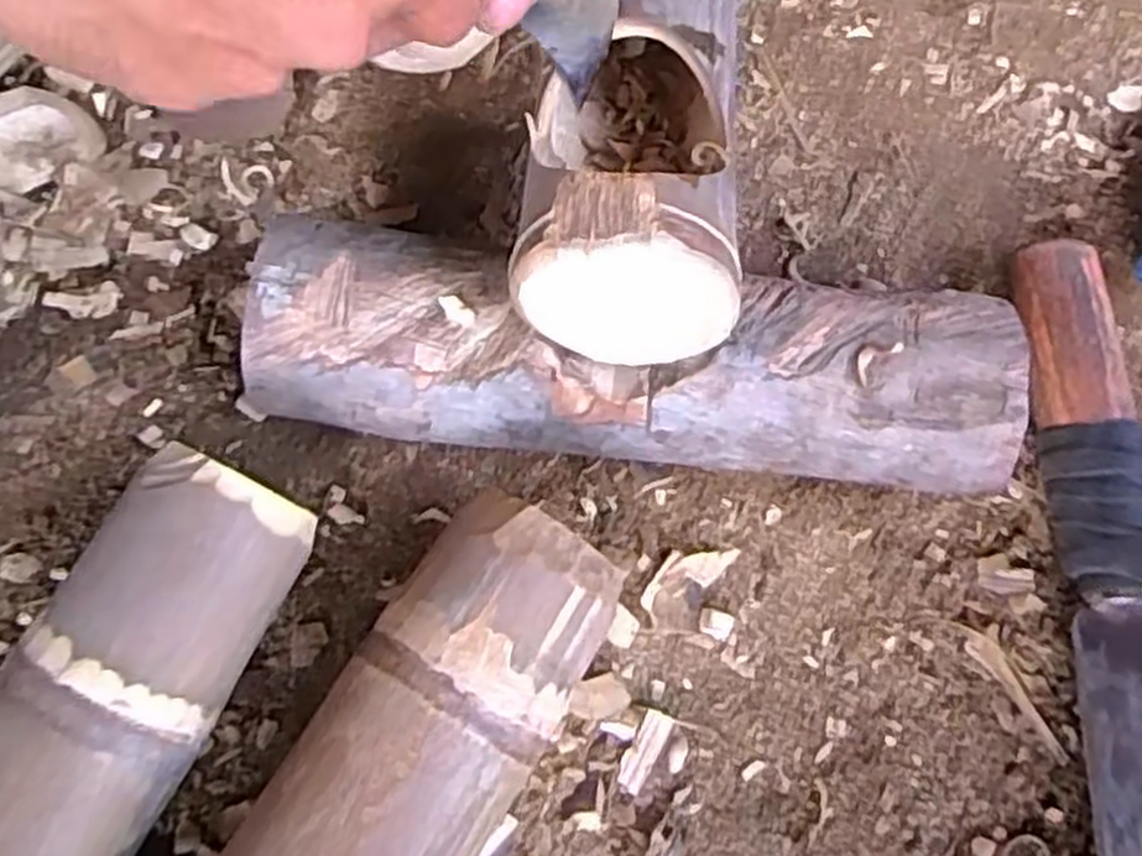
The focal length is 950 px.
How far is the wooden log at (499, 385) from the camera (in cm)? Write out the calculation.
Edge pixels: (243, 315), (1029, 405)
Actual size ≈ 29.2 cm
Apparent size = √((1029 − 243)² + (405 − 315)²) = 791 px
Depth = focal length × actual size / apparent size = 950 × 29.2 / 791 = 35.1 cm
